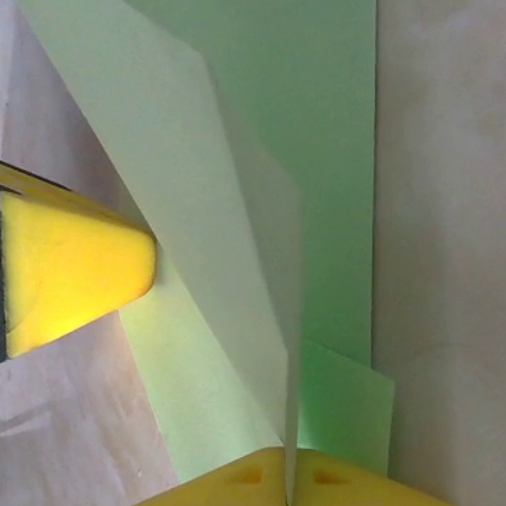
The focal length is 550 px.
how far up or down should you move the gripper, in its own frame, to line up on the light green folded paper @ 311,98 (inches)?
In the wrist camera image, the vertical offset of the light green folded paper @ 311,98 from the gripper's pointing line is 2.3 inches up.
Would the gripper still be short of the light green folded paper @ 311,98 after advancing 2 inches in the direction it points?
no
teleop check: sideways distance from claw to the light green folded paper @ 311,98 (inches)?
The horizontal offset in the image from the tool tip to the light green folded paper @ 311,98 is 0.2 inches to the right.
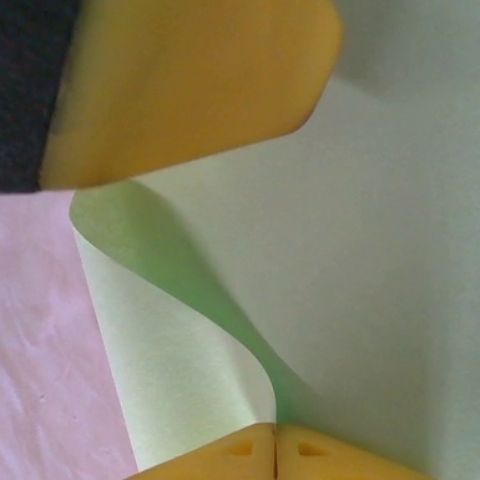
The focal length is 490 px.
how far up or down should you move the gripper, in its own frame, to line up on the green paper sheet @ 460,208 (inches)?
In the wrist camera image, the vertical offset of the green paper sheet @ 460,208 from the gripper's pointing line is 1.9 inches up.
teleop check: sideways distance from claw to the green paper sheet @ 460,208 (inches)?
The horizontal offset in the image from the tool tip to the green paper sheet @ 460,208 is 1.1 inches to the right.
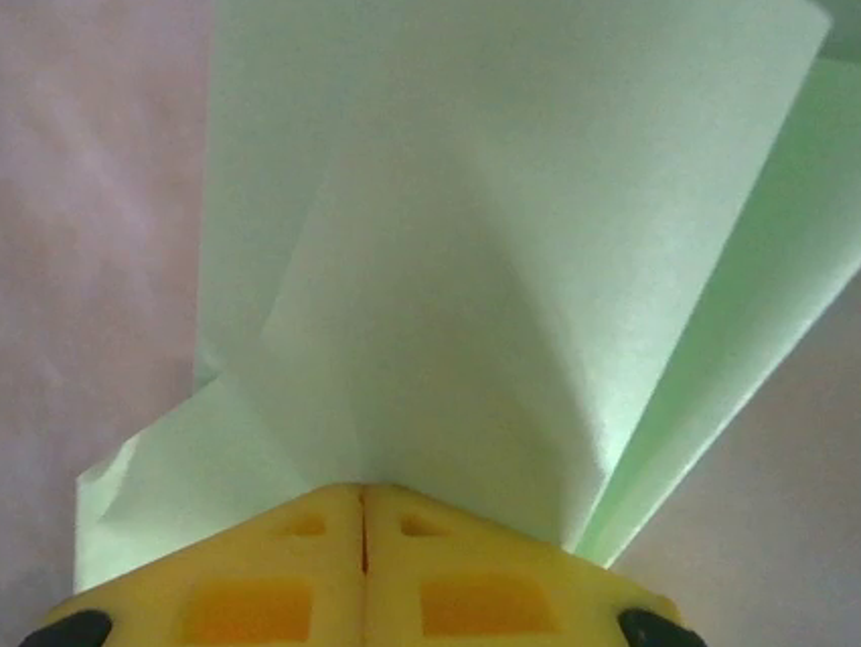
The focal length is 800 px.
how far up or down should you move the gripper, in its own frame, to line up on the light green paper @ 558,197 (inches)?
In the wrist camera image, the vertical offset of the light green paper @ 558,197 from the gripper's pointing line is 1.7 inches up.
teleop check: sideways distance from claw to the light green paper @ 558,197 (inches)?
The horizontal offset in the image from the tool tip to the light green paper @ 558,197 is 0.7 inches to the right.
